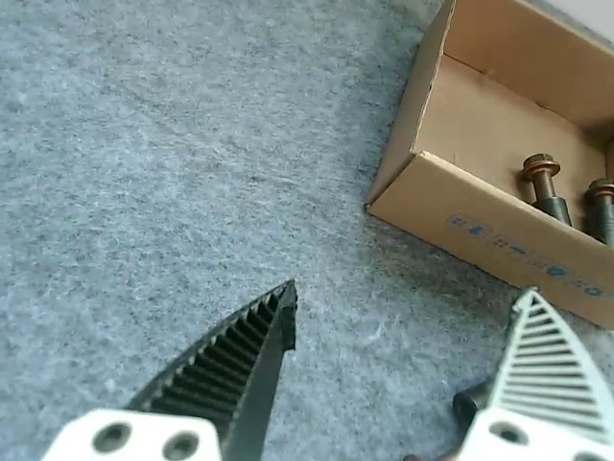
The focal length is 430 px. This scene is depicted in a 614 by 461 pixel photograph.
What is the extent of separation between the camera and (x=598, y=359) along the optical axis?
0.23m

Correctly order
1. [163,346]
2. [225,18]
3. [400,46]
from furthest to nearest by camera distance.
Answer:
1. [400,46]
2. [225,18]
3. [163,346]

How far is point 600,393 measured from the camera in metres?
0.08

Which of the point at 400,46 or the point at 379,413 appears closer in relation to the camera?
the point at 379,413

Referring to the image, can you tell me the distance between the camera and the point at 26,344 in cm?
15.0

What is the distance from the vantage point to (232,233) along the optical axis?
0.627 feet

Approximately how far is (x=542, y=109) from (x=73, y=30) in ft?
0.94

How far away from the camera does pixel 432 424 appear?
183mm

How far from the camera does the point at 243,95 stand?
225 millimetres

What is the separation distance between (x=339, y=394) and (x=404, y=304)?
0.05 m

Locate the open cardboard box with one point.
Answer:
(480, 226)

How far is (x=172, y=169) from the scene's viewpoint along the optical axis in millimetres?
195

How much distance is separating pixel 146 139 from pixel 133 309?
0.257 ft

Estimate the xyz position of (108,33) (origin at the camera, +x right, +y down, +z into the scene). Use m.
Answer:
(-0.099, -0.097, 0.216)

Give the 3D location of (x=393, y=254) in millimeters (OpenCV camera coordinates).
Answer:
(42, 12, 213)

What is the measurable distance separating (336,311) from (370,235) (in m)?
0.04

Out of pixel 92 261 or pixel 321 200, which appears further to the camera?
pixel 321 200

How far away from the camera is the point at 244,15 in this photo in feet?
0.82
